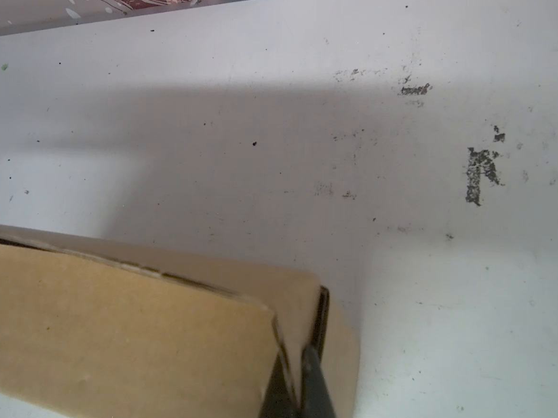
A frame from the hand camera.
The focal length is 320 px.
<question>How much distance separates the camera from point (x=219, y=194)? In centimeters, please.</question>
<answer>Looks like 32.3cm.</answer>
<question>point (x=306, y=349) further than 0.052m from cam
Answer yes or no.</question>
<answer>Yes</answer>
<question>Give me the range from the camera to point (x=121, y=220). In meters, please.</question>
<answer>0.353m from the camera.</answer>
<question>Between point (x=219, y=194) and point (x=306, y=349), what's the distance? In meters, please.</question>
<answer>Around 0.244m.</answer>
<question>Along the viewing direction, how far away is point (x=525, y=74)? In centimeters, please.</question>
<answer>It's about 25.8cm away.</answer>
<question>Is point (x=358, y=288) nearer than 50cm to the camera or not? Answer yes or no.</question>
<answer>Yes</answer>
